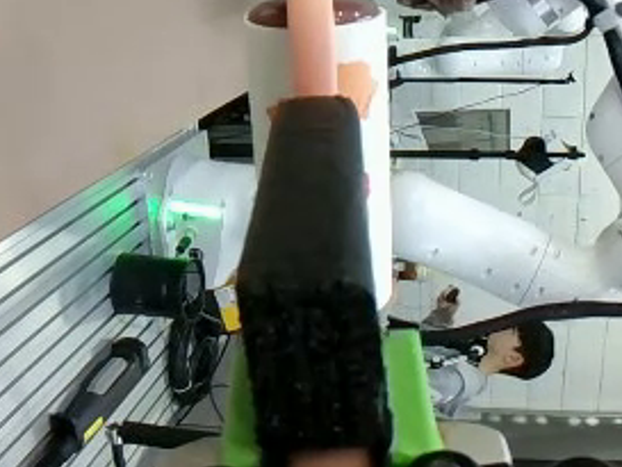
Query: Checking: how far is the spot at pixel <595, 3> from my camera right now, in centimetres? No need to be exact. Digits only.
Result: 99
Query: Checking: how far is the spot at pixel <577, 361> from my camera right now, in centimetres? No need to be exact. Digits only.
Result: 435
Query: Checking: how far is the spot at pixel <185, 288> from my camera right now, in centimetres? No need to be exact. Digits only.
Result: 104
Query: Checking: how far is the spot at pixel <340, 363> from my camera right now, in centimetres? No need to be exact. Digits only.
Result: 10
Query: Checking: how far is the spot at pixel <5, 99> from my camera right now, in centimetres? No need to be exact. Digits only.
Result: 53
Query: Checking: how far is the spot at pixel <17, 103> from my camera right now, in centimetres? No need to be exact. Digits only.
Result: 54
